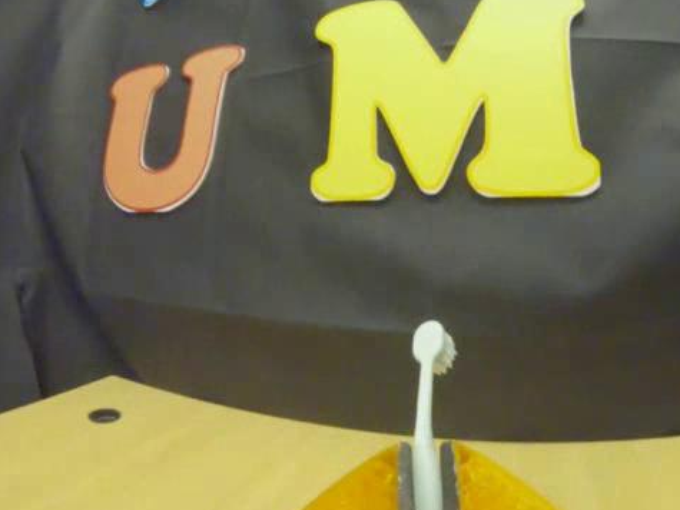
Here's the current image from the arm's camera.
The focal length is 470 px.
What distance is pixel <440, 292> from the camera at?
Close to 50.9 centimeters.
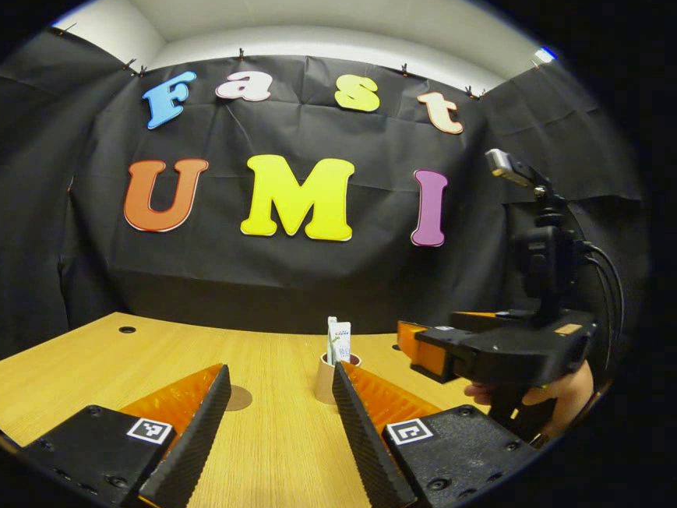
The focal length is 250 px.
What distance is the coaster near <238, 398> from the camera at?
Close to 33.3 centimeters.
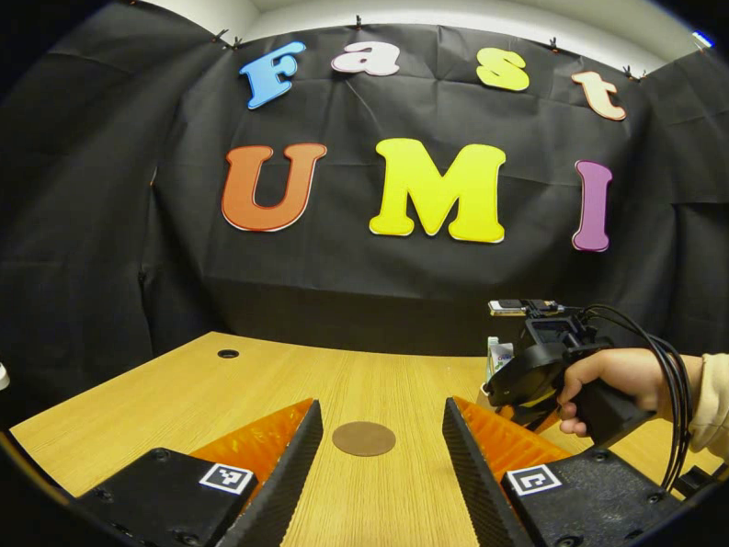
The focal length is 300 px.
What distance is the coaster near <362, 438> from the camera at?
Close to 35.1 centimeters.
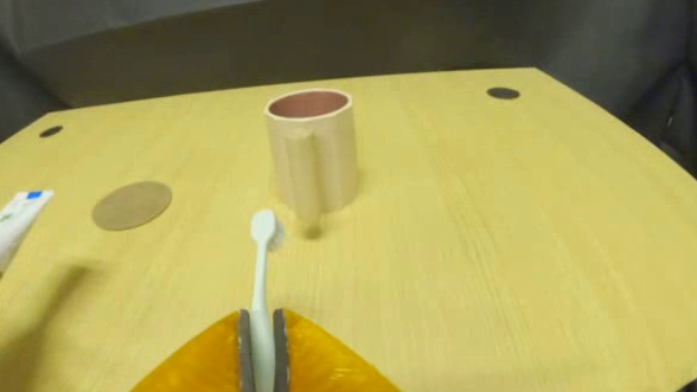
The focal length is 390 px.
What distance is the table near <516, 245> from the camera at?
Close to 26.4 centimeters.
